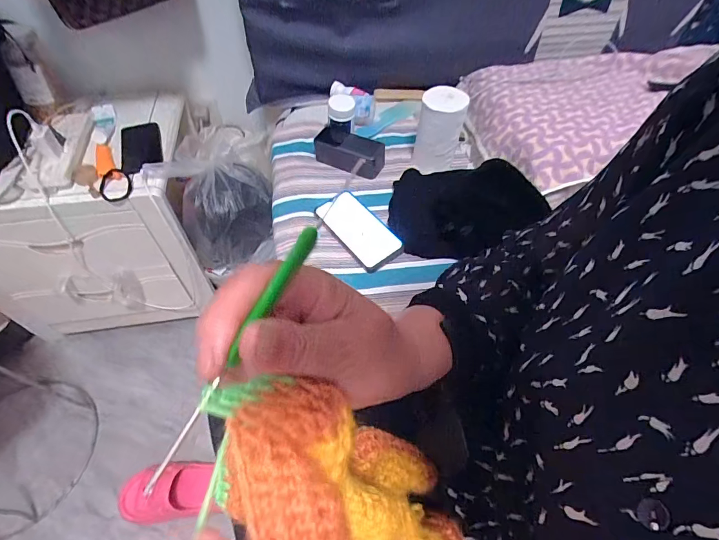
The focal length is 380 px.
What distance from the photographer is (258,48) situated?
91.1 cm

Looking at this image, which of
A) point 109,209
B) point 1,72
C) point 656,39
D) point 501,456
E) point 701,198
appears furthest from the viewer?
point 656,39

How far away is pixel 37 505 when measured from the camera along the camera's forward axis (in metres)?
0.883

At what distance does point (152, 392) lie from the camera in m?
1.037

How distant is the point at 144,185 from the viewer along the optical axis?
79.0 cm

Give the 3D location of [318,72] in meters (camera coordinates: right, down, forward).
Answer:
(-0.104, -0.501, 0.963)

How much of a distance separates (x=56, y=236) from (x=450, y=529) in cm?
96.6

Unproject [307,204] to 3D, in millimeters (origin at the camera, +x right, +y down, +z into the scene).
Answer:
(-95, -120, 696)

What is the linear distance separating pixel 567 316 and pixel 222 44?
113.3 cm

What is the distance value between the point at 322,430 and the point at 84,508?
3.480 feet

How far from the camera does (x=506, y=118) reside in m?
0.697

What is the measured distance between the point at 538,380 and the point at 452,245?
398mm

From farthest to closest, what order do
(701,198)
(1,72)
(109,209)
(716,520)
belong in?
(1,72) → (109,209) → (701,198) → (716,520)

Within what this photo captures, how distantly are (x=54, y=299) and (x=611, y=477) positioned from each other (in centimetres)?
125.0

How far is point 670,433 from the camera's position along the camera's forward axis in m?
0.158

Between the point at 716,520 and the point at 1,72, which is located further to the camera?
the point at 1,72

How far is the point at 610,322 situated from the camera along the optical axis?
18.7cm

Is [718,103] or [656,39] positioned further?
[656,39]

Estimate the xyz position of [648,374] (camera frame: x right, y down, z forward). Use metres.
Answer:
(0.126, 0.046, 0.166)

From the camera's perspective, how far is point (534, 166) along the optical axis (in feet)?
2.011

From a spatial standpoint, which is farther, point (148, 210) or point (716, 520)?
point (148, 210)

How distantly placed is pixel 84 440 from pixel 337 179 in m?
0.934

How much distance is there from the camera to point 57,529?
856 millimetres
